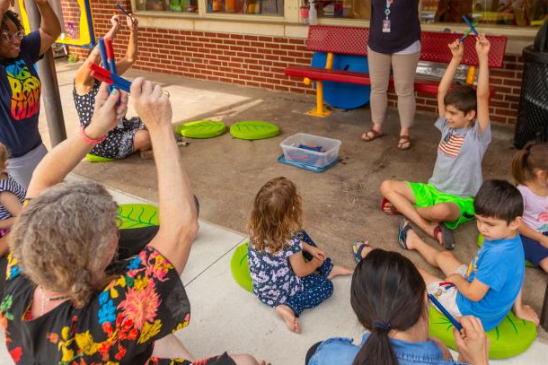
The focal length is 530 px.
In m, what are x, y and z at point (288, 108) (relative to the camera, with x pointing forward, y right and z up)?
(6.07, 0.17, 0.84)

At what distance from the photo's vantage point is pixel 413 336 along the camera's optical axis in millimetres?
1309

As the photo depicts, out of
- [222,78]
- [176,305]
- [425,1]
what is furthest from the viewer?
[222,78]

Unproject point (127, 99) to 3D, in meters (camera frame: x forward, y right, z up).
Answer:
(1.71, -0.48, 0.27)

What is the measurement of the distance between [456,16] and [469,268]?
3637 mm

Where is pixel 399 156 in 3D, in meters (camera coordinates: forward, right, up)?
(4.60, 1.08, 0.23)

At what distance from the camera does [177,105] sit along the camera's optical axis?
632cm

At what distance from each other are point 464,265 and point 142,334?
77.5 inches

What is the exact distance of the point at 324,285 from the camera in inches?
104

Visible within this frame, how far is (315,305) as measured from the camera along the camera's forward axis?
2.63 meters

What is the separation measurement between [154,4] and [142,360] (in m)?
7.18

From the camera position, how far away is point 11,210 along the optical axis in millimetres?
2565

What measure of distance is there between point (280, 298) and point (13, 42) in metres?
1.98

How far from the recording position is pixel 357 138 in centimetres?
505

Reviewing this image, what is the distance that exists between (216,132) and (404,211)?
245 cm

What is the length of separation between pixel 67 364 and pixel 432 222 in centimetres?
255

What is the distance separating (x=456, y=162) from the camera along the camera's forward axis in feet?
10.7

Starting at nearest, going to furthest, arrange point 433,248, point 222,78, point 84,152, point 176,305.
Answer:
point 176,305 → point 84,152 → point 433,248 → point 222,78

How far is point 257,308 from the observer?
2.65 metres

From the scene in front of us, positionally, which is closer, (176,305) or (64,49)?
(176,305)

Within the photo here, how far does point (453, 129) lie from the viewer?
3.30m

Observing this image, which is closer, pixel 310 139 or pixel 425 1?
pixel 310 139

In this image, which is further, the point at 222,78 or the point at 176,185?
the point at 222,78
